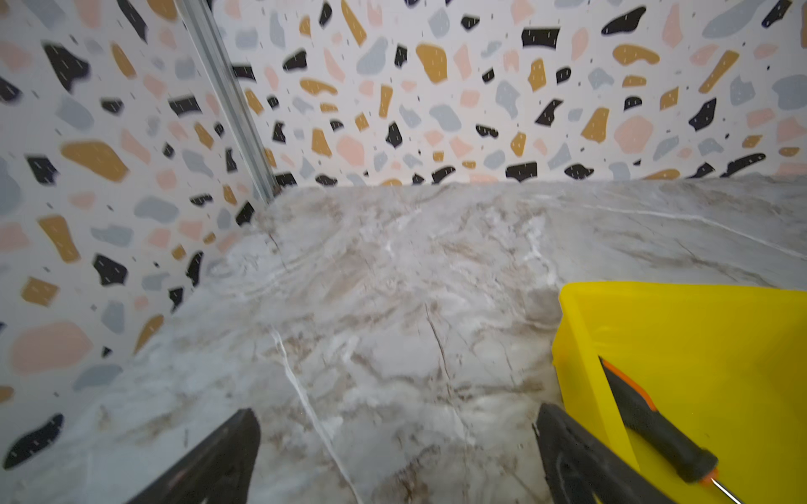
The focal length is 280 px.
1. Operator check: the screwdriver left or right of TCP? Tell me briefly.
Looks like right.
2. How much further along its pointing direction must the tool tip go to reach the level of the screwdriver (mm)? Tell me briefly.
Roughly 45 millimetres ahead of the tips.
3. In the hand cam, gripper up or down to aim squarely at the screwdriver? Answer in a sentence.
Move down in the image.
